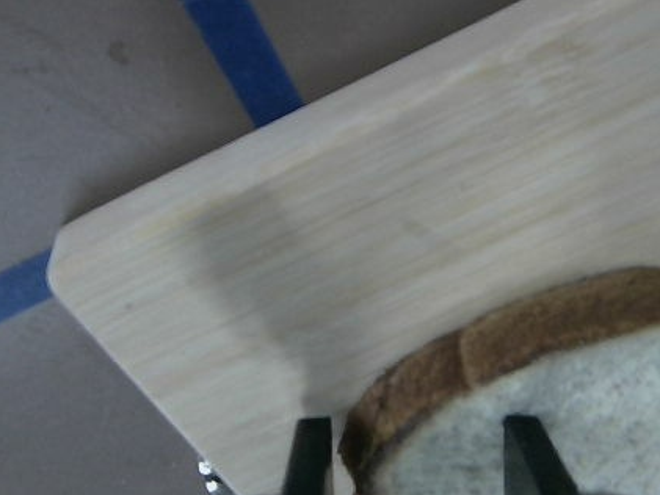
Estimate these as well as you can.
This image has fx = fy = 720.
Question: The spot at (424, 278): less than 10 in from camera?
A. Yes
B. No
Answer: A.

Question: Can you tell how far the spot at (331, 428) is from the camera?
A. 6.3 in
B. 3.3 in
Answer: A.

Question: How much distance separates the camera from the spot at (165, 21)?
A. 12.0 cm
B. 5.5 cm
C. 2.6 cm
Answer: A.

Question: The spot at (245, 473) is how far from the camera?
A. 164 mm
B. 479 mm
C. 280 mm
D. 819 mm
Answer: A.

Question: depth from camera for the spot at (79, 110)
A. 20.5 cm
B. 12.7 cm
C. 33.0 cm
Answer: B.

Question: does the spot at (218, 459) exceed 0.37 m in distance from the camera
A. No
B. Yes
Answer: A.

